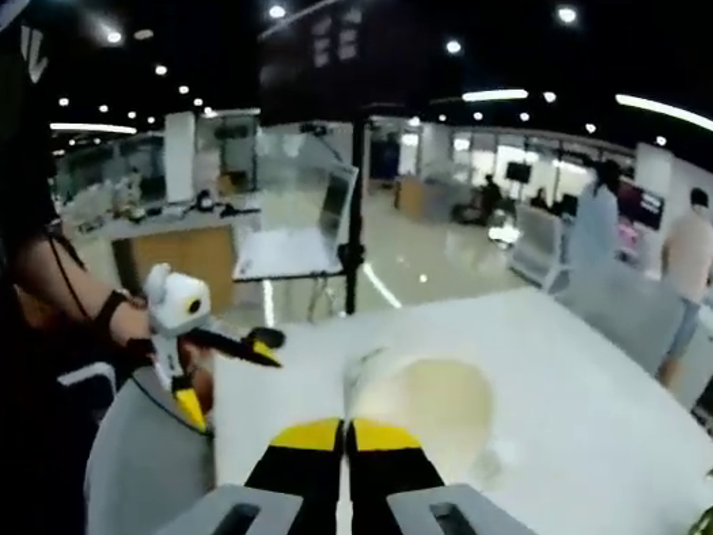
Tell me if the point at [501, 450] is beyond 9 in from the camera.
yep
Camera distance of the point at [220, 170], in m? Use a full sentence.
Looking through the camera, the point at [220, 170] is about 5.529 m away.
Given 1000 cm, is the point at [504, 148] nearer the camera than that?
yep
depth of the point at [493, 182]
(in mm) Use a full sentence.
The point at [493, 182] sits 5269 mm from the camera.
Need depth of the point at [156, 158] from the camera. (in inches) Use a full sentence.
The depth of the point at [156, 158] is 185.2 in.
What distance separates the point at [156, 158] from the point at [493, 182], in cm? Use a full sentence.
As the crow flies, the point at [156, 158] to the point at [493, 182] is 699.9 cm.
